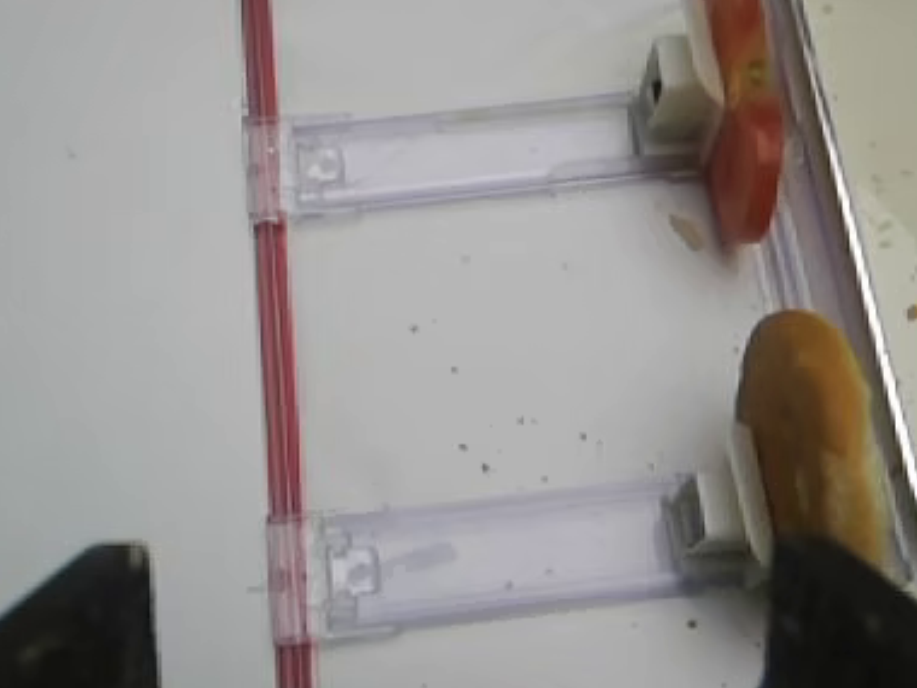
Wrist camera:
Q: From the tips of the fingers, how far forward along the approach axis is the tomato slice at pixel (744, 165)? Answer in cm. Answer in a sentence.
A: In the gripper's forward direction, the gap from the tips to the tomato slice at pixel (744, 165) measures 24.0 cm.
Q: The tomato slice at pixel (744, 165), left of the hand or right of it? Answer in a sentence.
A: To center on the tomato slice at pixel (744, 165), the arm must translate right.
